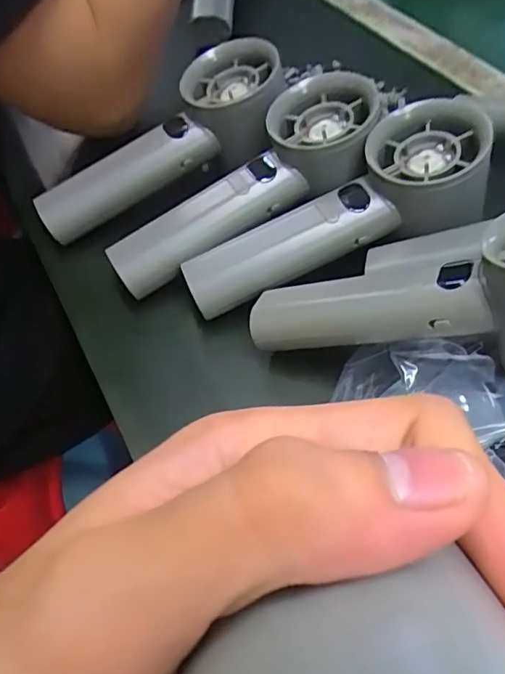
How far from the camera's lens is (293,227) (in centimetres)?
28.1

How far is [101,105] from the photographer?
37.3 cm

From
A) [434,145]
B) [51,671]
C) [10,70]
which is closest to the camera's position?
[51,671]

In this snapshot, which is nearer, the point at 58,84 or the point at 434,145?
the point at 434,145

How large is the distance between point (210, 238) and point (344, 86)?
0.11 meters

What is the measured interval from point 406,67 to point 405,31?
0.05 m

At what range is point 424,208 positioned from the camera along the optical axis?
0.872 ft

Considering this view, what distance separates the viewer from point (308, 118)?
0.30 metres

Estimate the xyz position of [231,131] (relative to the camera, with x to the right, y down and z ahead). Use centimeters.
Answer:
(-1.1, -11.4, 32.5)

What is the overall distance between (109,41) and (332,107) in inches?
5.39

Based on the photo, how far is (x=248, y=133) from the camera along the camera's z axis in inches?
12.82

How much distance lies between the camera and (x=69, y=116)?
0.37 meters

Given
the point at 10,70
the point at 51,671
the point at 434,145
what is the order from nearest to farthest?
the point at 51,671
the point at 434,145
the point at 10,70

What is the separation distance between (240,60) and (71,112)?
0.370ft

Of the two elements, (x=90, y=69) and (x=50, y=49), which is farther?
(x=90, y=69)

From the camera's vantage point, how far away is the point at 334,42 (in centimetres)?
44.6

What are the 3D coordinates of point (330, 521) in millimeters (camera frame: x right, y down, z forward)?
(10, 23, 65)

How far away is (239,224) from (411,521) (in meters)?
0.24

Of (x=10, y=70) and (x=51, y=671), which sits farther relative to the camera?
(x=10, y=70)

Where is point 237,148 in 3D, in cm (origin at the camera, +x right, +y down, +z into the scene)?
(-0.8, -10.7, 33.2)

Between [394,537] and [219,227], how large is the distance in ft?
0.79

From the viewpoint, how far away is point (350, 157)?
0.924 ft

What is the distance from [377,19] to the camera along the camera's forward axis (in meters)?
0.47
